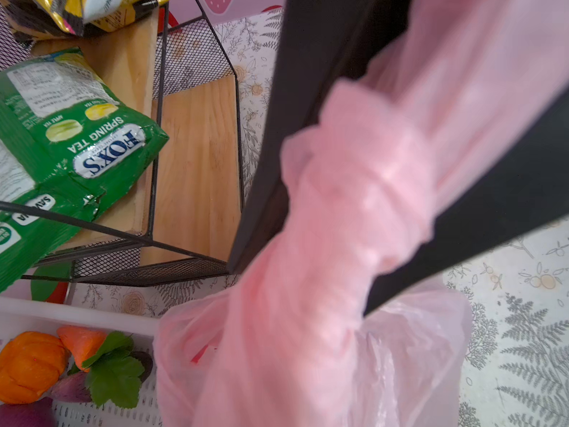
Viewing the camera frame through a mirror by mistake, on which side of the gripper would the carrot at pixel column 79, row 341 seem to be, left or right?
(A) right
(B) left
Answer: (A)
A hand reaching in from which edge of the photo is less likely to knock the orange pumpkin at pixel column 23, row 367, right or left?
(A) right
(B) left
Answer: (A)
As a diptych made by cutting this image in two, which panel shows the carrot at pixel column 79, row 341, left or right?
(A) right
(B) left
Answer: (B)
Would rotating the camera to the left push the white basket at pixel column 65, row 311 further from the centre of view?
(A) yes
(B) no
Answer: (B)
